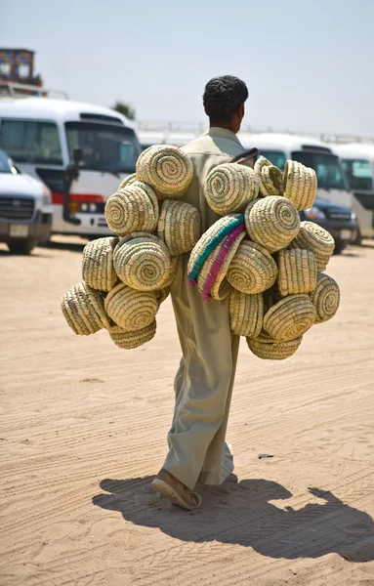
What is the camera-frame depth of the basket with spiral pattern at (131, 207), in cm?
452.0
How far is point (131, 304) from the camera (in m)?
4.586
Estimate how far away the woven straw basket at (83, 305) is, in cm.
469.9
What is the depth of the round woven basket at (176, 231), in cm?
452.0
